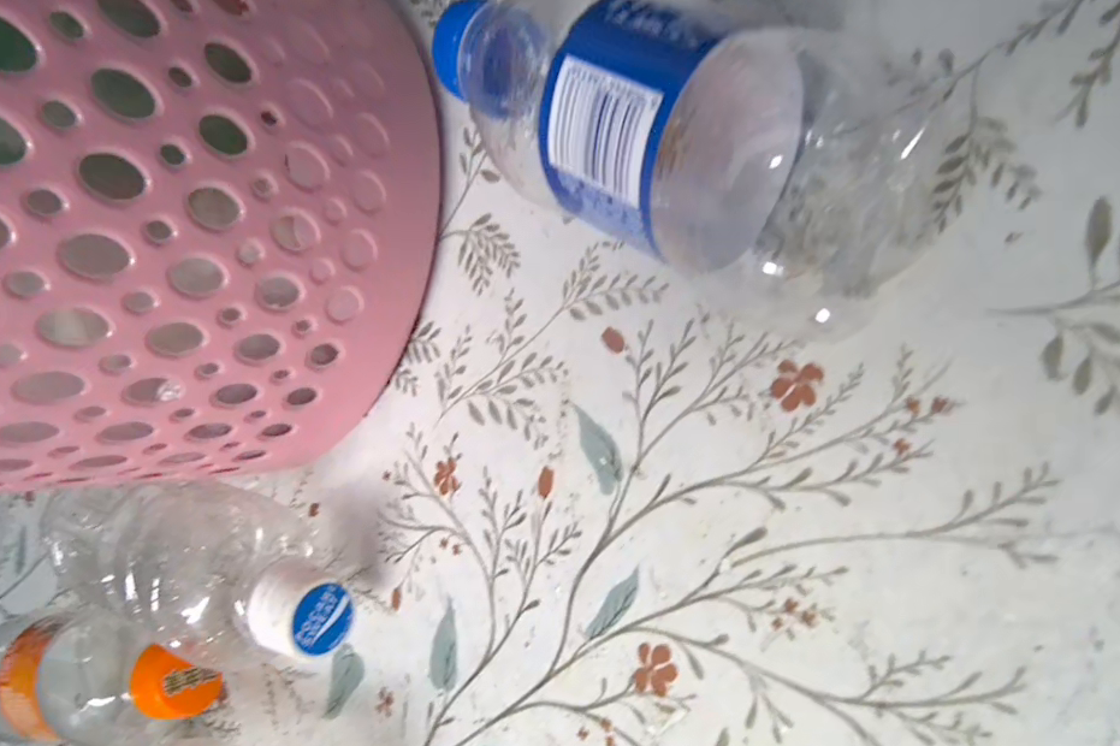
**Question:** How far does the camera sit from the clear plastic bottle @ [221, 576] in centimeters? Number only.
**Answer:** 29.0

